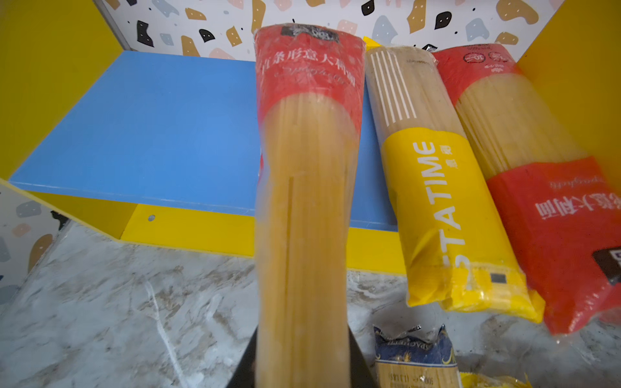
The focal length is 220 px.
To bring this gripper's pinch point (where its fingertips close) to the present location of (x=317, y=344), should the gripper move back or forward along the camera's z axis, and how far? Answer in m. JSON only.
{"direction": "back", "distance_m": 0.040}

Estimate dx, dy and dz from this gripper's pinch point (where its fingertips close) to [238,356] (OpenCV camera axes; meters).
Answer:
(-0.079, 0.117, 0.161)

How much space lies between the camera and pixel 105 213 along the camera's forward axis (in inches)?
11.19

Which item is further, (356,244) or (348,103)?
(356,244)

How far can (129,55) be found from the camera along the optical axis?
0.28 metres

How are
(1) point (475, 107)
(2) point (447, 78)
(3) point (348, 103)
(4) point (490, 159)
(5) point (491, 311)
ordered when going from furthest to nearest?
(2) point (447, 78) → (1) point (475, 107) → (4) point (490, 159) → (5) point (491, 311) → (3) point (348, 103)

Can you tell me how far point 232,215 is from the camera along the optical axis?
0.33 metres

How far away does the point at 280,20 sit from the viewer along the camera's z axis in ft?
1.17

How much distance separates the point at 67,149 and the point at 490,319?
506mm

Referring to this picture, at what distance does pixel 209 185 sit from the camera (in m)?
0.19

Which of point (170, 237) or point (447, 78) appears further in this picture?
point (170, 237)

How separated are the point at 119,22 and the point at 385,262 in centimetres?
59.3

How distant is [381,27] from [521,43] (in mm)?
217

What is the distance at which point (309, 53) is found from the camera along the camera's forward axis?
118mm

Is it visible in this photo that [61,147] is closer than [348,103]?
No

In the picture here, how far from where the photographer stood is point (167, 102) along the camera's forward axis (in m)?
0.24

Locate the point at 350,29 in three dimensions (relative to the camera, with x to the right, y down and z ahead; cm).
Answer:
(7.2, -26.5, 35.3)

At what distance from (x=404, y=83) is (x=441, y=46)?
23.7cm

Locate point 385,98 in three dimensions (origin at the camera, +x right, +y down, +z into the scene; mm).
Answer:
(74, -92, 204)

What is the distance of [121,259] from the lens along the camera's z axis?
0.31m

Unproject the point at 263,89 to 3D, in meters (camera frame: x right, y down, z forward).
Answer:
(-0.022, -0.054, 0.110)

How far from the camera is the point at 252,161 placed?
0.670 feet

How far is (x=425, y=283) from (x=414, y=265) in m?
0.01

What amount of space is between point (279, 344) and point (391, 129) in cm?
17.7

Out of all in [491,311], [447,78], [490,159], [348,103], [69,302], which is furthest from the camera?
[69,302]

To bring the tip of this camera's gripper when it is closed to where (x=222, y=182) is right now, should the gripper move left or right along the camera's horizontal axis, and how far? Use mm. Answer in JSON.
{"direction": "left", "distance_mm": 74}

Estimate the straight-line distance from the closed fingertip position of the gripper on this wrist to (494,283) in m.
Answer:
0.11
